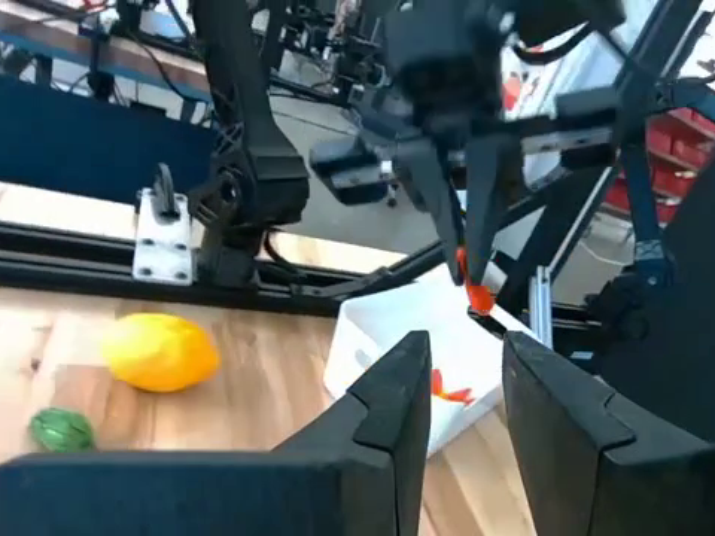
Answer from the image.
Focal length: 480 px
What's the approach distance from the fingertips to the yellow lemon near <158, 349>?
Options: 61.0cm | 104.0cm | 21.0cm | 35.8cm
21.0cm
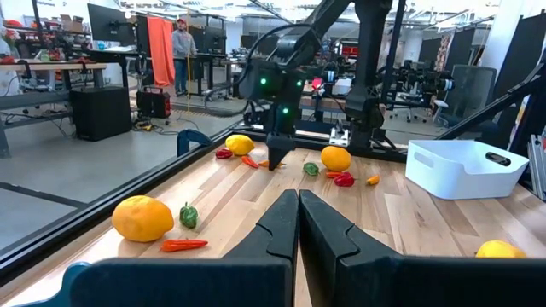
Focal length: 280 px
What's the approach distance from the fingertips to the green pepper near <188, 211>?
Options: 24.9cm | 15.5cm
24.9cm
